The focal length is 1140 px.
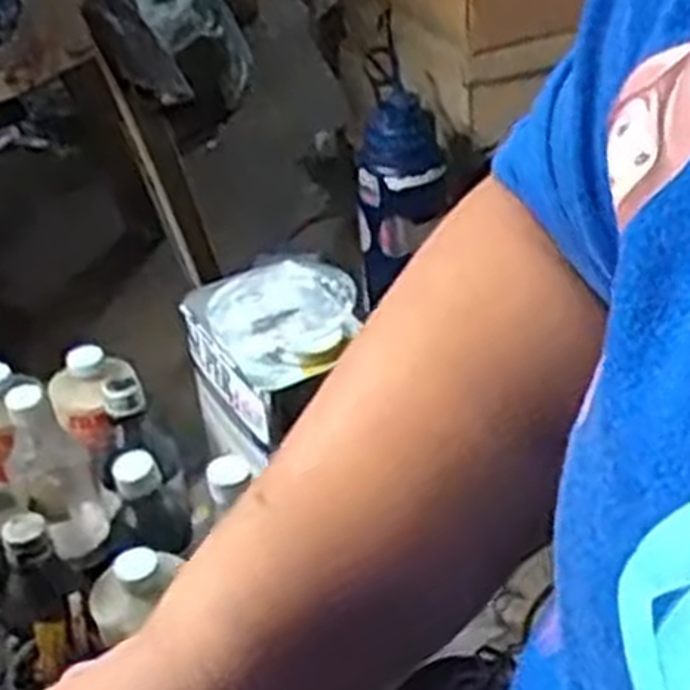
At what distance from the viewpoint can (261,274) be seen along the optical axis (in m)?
0.963

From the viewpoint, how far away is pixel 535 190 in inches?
13.31

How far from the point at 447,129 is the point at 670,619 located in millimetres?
1014

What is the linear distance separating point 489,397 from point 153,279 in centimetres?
107.8

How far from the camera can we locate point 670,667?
0.173 metres

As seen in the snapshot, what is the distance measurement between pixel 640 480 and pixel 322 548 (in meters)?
0.130

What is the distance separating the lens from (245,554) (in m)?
0.298

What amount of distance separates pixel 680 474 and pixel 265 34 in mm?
1843

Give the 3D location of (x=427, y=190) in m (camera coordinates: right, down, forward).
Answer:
(0.082, -0.153, 1.132)

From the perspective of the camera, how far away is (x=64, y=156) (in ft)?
5.429

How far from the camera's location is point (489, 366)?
0.323m

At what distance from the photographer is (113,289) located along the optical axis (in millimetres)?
1379

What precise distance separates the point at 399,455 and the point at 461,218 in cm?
9.1

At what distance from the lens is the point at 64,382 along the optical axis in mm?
1009

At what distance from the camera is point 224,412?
3.186ft

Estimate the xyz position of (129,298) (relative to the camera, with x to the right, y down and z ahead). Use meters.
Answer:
(-0.243, -0.053, 1.355)

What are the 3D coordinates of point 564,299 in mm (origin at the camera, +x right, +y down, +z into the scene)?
(64, -13, 329)
